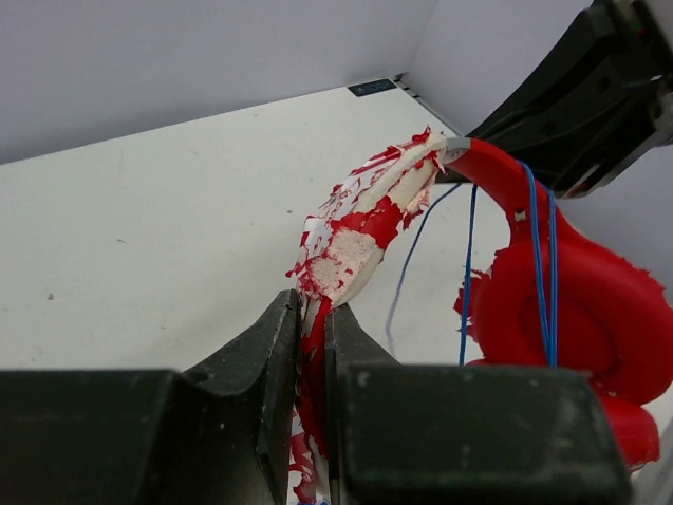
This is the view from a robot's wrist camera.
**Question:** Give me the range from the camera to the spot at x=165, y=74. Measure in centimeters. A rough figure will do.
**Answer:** Roughly 55 centimetres.

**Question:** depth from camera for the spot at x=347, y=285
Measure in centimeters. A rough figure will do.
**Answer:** Roughly 13 centimetres.

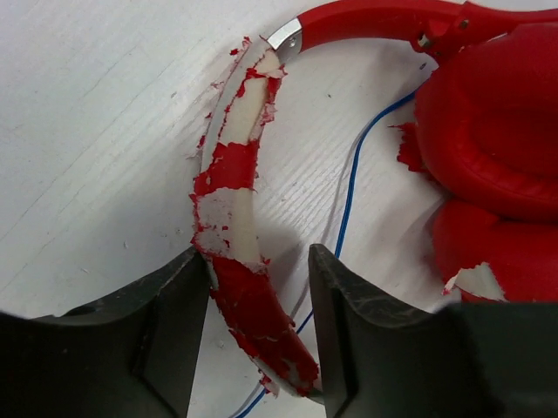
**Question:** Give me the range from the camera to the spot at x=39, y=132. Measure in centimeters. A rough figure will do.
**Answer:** Roughly 13 centimetres.

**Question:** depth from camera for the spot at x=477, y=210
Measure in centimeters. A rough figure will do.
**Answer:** Roughly 15 centimetres.

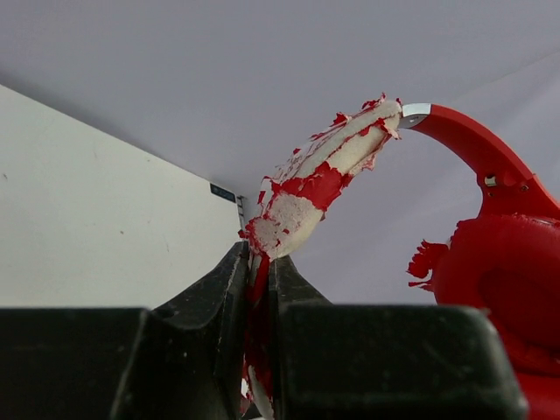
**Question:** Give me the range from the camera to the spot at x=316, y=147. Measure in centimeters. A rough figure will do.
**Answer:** Roughly 14 centimetres.

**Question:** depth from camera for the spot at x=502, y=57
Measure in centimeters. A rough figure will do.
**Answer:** Roughly 72 centimetres.

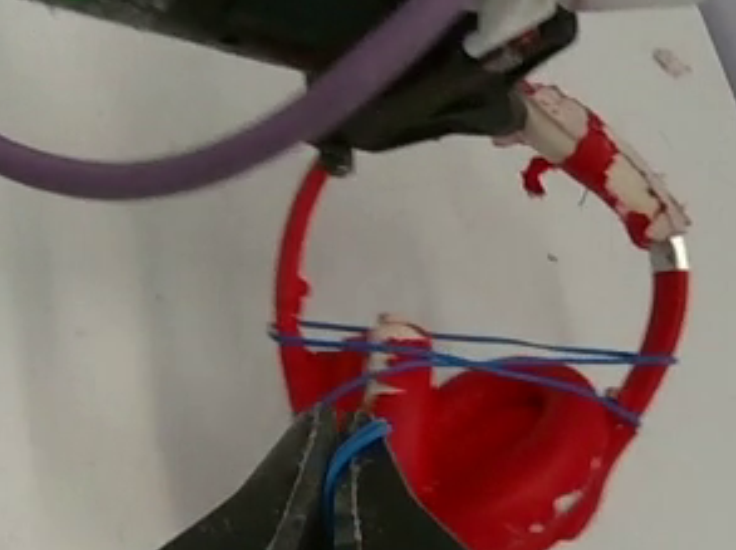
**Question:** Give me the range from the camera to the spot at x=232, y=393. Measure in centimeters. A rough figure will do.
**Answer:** Roughly 50 centimetres.

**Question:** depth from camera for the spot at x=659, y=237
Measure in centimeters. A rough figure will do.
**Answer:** Roughly 38 centimetres.

